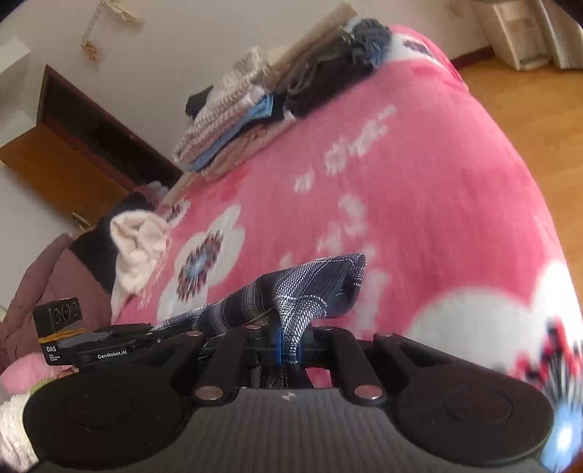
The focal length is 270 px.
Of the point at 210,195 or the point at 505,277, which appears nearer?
the point at 505,277

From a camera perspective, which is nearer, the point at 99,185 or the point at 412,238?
the point at 412,238

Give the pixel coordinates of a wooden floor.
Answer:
(528, 120)

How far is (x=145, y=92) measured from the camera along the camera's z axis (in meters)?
1.390

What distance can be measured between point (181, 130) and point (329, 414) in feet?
6.524

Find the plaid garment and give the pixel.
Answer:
(302, 291)

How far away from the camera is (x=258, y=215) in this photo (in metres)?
0.377

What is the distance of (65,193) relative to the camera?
1.716m

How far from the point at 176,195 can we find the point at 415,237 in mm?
846

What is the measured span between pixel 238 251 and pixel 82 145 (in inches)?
104.18

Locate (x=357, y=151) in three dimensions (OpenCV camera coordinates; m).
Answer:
(0.073, -0.111, 0.283)

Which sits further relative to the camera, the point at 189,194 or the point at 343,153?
the point at 189,194

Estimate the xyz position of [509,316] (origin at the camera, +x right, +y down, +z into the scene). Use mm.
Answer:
(118, 35, 110)

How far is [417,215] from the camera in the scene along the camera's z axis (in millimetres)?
186

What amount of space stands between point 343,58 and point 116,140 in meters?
2.358

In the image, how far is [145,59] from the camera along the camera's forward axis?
1180mm

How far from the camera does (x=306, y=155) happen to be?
371 mm

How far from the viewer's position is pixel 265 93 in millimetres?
452

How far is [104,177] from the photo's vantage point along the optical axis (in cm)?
206.1
